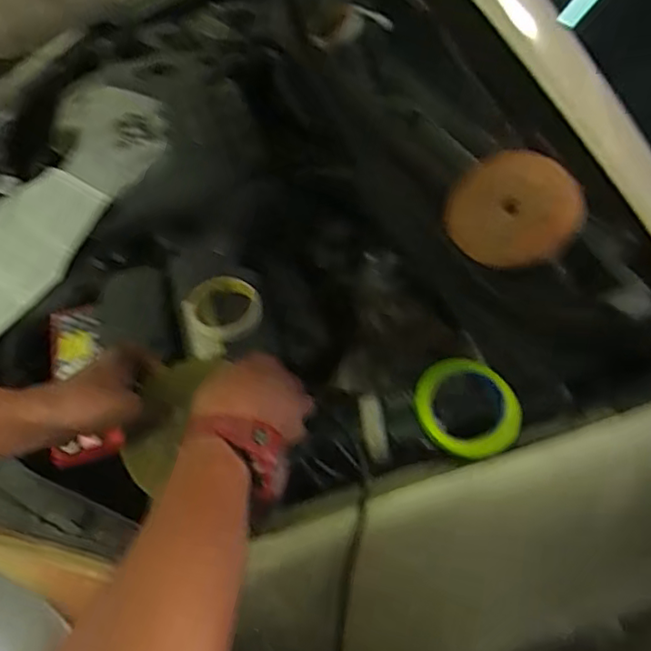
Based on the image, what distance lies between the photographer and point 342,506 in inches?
23.83

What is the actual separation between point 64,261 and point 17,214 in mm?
161

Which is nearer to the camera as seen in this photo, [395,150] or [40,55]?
[395,150]

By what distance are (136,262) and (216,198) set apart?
183 mm

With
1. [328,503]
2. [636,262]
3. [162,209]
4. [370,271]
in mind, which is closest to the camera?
[636,262]

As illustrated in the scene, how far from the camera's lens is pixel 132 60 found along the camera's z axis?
4.596 feet

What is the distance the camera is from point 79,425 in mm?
511

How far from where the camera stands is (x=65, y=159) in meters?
1.199

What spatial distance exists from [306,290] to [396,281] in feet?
0.400

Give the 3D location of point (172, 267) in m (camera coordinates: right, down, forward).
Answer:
(-0.230, -0.087, 0.906)

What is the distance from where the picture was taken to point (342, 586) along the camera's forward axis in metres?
0.610

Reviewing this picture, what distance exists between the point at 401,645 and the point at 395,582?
0.073 m

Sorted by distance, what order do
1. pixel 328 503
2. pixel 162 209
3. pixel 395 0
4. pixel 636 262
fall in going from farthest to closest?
pixel 162 209
pixel 395 0
pixel 328 503
pixel 636 262

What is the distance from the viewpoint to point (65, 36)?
1.401 meters

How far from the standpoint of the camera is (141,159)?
3.506 ft

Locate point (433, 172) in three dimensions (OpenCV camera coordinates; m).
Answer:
(0.147, -0.210, 0.826)

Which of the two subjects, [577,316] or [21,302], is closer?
[577,316]

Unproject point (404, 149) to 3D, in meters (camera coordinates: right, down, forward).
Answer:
(0.113, -0.253, 0.867)

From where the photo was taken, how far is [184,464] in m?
0.400

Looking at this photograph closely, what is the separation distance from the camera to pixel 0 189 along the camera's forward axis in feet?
3.610

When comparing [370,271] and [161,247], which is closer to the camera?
[370,271]

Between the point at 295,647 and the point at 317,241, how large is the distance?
54.3cm

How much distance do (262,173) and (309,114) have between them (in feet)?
0.578
